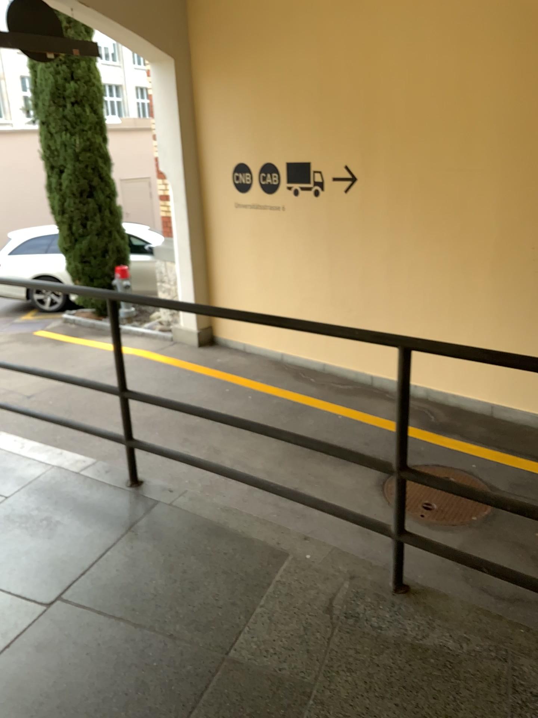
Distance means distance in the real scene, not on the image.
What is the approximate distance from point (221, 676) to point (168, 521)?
0.83 metres

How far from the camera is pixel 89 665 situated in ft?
6.10

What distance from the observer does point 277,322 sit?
224 cm

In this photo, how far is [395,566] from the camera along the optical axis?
2.08 metres

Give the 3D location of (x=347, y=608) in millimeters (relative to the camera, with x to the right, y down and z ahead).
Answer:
(270, 874, 2043)

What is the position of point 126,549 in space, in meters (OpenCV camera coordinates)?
(-0.56, 0.79, 2.38)

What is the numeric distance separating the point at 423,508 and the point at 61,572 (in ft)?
8.28

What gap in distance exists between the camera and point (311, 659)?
1851 millimetres

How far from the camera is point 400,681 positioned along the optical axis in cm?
176

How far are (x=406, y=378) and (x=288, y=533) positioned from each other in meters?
0.98

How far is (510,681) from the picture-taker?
5.77 ft

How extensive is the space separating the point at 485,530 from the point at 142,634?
2624mm

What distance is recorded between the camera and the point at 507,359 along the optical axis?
1.72 meters

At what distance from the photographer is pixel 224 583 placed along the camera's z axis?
218cm

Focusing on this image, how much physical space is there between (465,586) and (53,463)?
2255 mm

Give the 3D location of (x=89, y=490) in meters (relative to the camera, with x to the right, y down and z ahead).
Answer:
(-0.83, 0.65, 2.81)

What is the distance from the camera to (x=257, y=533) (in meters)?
2.46
